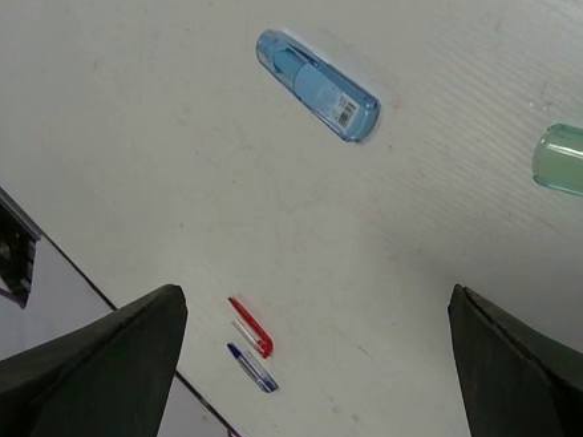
width (the blue marker at pixel (340, 102)) (mm)	24
